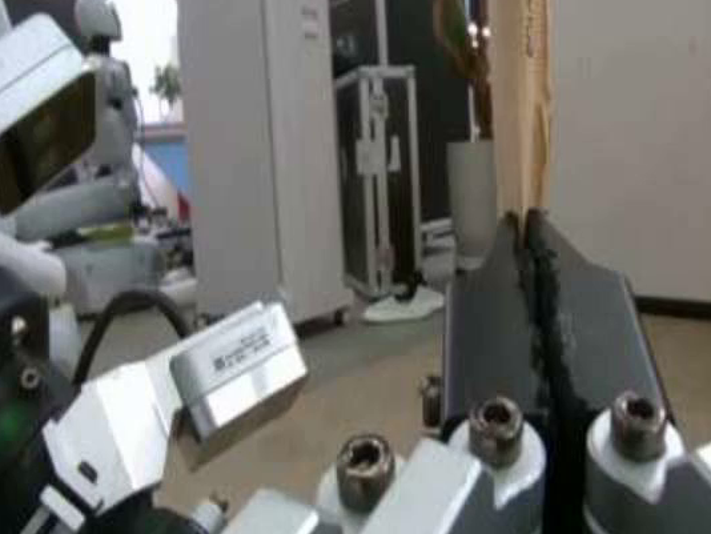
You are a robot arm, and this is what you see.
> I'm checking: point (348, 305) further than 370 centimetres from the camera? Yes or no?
no
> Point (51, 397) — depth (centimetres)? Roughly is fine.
approx. 20 centimetres
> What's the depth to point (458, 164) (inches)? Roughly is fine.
approx. 110 inches
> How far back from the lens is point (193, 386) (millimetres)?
approx. 216 millimetres
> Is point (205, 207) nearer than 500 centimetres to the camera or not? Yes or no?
yes
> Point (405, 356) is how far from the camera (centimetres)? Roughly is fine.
approx. 200 centimetres
